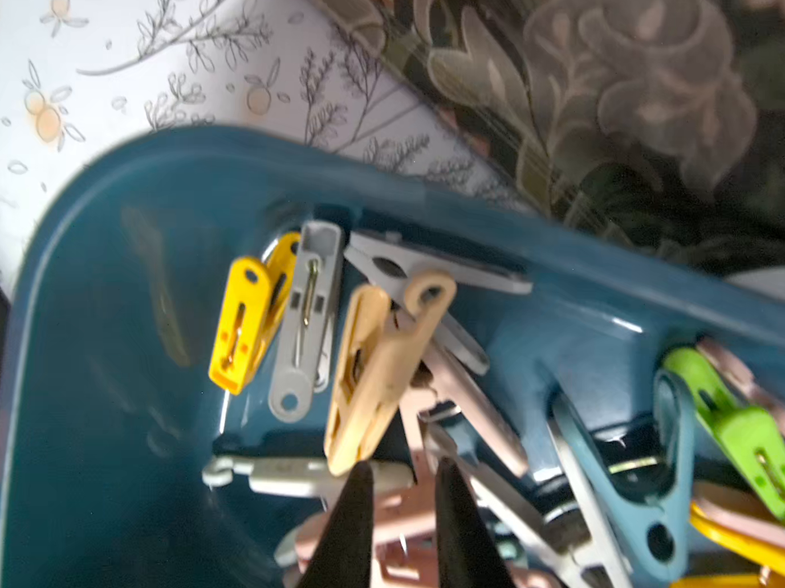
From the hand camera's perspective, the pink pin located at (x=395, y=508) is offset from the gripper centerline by three centimetres down.
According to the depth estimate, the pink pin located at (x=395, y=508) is twelve centimetres from the camera.
